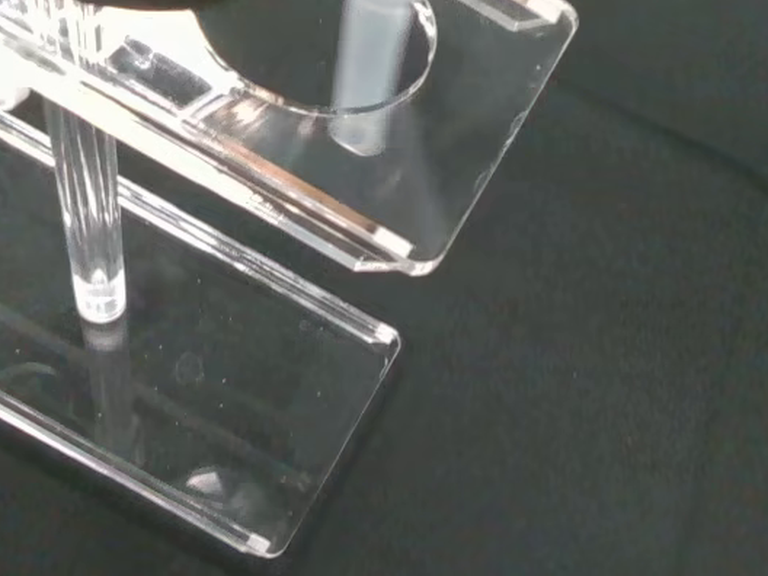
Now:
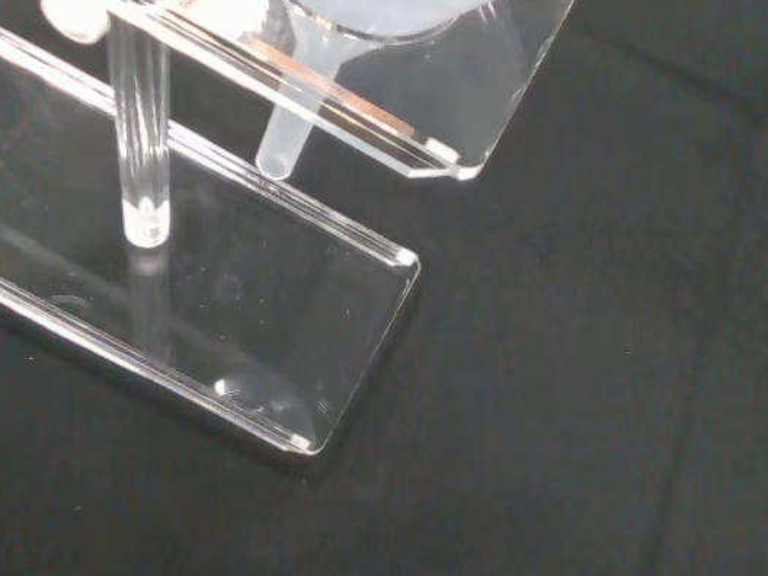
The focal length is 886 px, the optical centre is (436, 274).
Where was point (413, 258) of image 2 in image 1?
[393, 334]
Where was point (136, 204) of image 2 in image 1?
[86, 276]
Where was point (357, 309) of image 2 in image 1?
[330, 390]
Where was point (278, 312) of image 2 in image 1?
[243, 393]
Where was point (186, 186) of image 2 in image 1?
[148, 256]
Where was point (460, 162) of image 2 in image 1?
[413, 255]
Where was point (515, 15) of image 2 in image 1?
[489, 85]
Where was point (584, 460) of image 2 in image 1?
[577, 563]
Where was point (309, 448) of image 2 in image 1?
[268, 550]
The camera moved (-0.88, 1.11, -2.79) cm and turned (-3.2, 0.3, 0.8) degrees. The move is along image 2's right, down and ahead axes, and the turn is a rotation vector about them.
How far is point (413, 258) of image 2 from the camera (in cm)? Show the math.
In image 1: (393, 334)
Lens distortion: small
With the camera's turn undone = (393, 334) rotated by (3.2, -0.3, -0.8) degrees = (389, 285)
Disparity in y = 285 - 258 = 27 px
Pixels from centre = 285 - 274 = 11 px
Depth = (focal length * move down - pixels from centre * move ahead) / disparity = (886 * 1.11 - 11 * (-2.79)) / 27 = (983.46 - (-30.69)) / 27 = 1014.15 / 27 = 37.6 cm
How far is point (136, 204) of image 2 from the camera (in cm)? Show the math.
In image 1: (86, 276)
Lens distortion: small
With the camera's turn undone = (86, 276) rotated by (3.2, -0.3, -0.8) degrees = (80, 231)
Disparity in x = 80 - 136 = -56 px
Pixels from centre = 80 - 436 = -356 px
Depth = (focal length * move right - pixels from centre * move ahead) / disparity = (886 * (-0.88) - (-356) * (-2.79)) / (-56) = (-779.68 - 993.24) / (-56) = -1772.92 / (-56) = 31.7 cm
